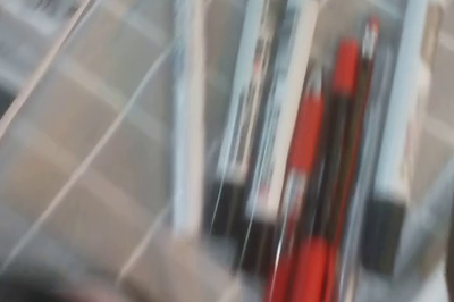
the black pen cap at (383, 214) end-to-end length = 3 cm.
